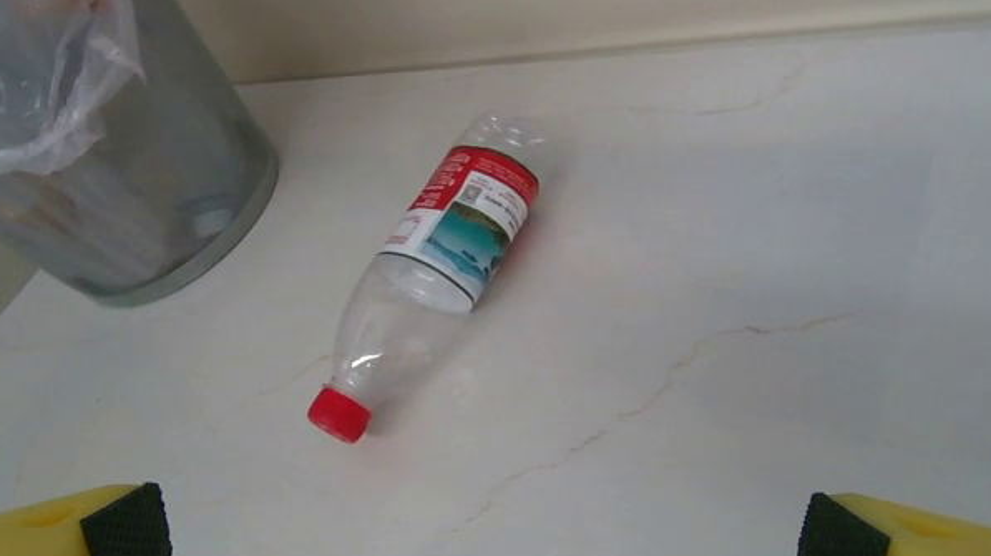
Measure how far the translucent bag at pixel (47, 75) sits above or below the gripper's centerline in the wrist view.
Up by 0.013 metres.
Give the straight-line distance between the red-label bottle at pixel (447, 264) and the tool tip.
0.277 metres.
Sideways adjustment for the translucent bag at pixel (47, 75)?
Left by 0.261 metres.
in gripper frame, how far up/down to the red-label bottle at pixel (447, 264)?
Down by 0.080 metres.
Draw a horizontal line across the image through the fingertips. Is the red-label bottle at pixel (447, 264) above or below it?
Above.
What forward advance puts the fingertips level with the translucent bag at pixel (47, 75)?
0.331 metres.
